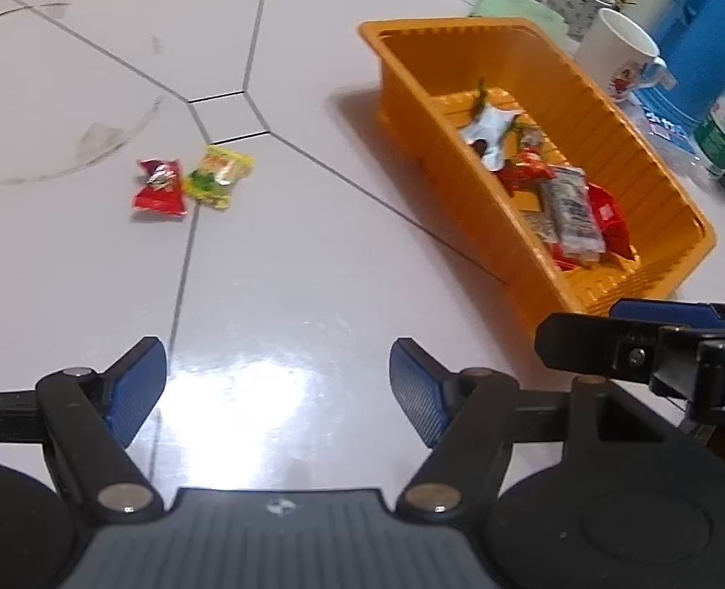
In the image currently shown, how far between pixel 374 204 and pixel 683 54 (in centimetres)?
47.3

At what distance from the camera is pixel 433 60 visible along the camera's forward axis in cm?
39.4

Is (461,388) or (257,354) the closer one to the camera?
(461,388)

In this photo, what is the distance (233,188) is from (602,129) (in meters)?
0.319

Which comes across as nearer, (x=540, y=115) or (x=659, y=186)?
(x=659, y=186)

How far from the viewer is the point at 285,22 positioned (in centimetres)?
42.5

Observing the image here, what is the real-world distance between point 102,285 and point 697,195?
1.978ft

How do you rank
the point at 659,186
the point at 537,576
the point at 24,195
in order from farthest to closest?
the point at 659,186 → the point at 24,195 → the point at 537,576

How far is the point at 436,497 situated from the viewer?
6.6 centimetres

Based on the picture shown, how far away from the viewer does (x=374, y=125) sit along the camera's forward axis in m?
0.389

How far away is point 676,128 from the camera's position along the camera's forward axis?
1.687 ft

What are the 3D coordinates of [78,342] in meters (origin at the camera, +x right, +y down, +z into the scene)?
(-0.145, 0.029, 0.244)

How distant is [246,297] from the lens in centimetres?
28.9

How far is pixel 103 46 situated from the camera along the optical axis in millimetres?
344

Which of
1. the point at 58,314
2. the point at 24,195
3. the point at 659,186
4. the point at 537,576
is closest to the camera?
the point at 537,576

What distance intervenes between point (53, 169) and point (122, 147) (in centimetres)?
4.9

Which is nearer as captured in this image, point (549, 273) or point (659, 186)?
point (549, 273)

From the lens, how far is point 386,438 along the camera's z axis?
10.93 inches

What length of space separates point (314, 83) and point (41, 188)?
22.6 centimetres

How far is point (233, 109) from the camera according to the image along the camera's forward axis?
1.156ft

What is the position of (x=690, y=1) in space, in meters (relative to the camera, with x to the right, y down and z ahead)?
(0.397, -0.310, 0.448)

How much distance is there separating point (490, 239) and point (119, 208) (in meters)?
0.233

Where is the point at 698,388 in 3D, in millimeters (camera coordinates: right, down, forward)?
(86, 27, 113)
